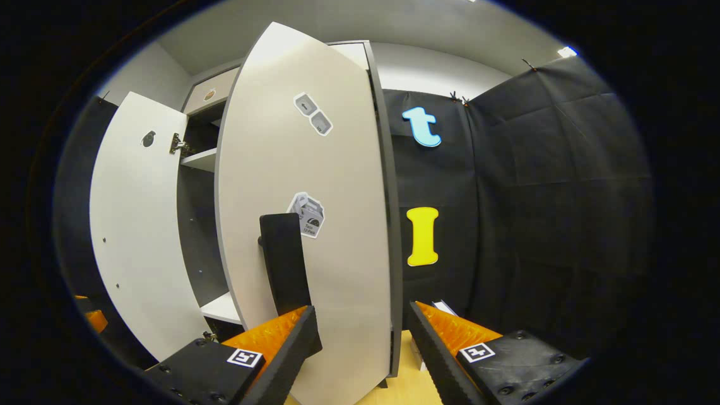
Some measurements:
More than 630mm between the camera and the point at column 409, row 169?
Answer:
Yes.
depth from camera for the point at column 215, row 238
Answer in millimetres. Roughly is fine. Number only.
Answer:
496
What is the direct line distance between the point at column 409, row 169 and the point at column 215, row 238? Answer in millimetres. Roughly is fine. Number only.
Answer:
949
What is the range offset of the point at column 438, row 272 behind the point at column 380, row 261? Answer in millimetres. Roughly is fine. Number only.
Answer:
678
